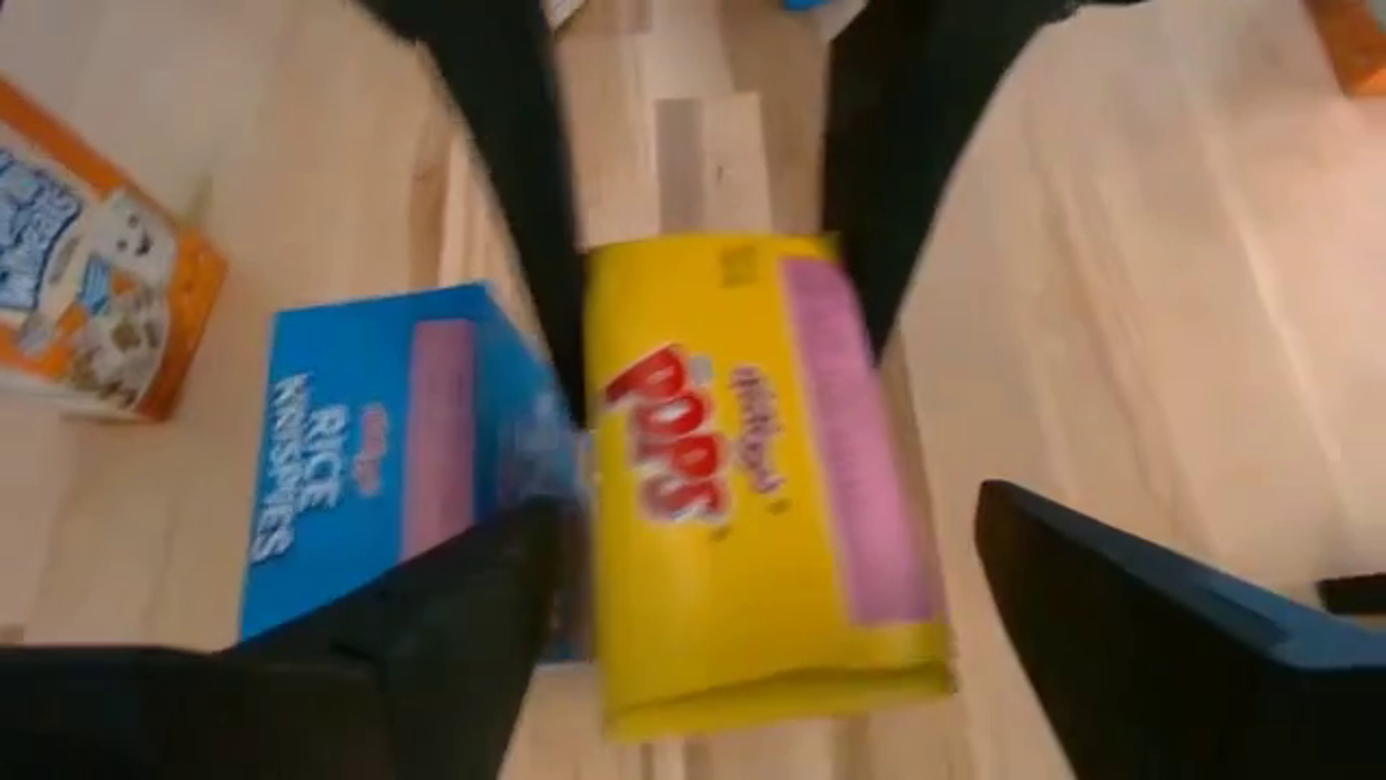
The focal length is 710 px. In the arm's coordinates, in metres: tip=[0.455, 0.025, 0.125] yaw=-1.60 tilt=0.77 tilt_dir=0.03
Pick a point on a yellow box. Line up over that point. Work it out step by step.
Yellow box: at (772, 596)
Where the gripper would land: (775, 511)
Gap right in the image: about -0.001 m
Gap up in the image: about -0.014 m
Image right, in the arm's axes = (cos(yaw), sin(yaw)) = (cos(-1.60), sin(-1.60)) = (-0.029, -1.000)
Image up, in the arm's axes = (-sin(yaw), cos(yaw)) = (1.000, -0.029)
Move = gap right * image right + gap up * image up = -0.001 * (-0.029, -1.000) + (-0.014) * (1.000, -0.029) = (-0.014, 0.001) m
Target = tip + move = (0.455, 0.025) + (-0.014, 0.001) = (0.441, 0.026) m
Length of the move = sqrt((-0.014)^2 + 0.001^2) = 0.014 m
Lined up to begin with (within 0.02 m)? 0.014 < 0.02, so yes
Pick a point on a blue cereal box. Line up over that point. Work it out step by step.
Blue cereal box: at (416, 436)
Where the gripper would land: (775, 511)
Gap right in the image: about -0.062 m
Gap up in the image: about 0.016 m
Image right, in the arm's axes = (cos(yaw), sin(yaw)) = (cos(-1.60), sin(-1.60)) = (-0.029, -1.000)
Image up, in the arm's axes = (-sin(yaw), cos(yaw)) = (1.000, -0.029)
Move = gap right * image right + gap up * image up = -0.062 * (-0.029, -1.000) + 0.016 * (1.000, -0.029) = (0.018, 0.062) m
Target = tip + move = (0.455, 0.025) + (0.018, 0.062) = (0.473, 0.087) m
Length of the move = sqrt(0.018^2 + 0.062^2) = 0.065 m
Lined up to begin with (within 0.02 m)? 0.065 >= 0.02, so no
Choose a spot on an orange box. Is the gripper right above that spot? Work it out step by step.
Orange box: at (113, 274)
Where the gripper would land: (775, 511)
Gap right in the image: about -0.214 m
Gap up in the image: about 0.102 m
Image right, in the arm's axes = (cos(yaw), sin(yaw)) = (cos(-1.60), sin(-1.60)) = (-0.029, -1.000)
Image up, in the arm's axes = (-sin(yaw), cos(yaw)) = (1.000, -0.029)
Move = gap right * image right + gap up * image up = -0.214 * (-0.029, -1.000) + 0.102 * (1.000, -0.029) = (0.108, 0.211) m
Target = tip + move = (0.455, 0.025) + (0.108, 0.211) = (0.563, 0.236) m
Length of the move = sqrt(0.108^2 + 0.211^2) = 0.237 m
Lined up (within 0.02 m)? 0.237 >= 0.02, so no
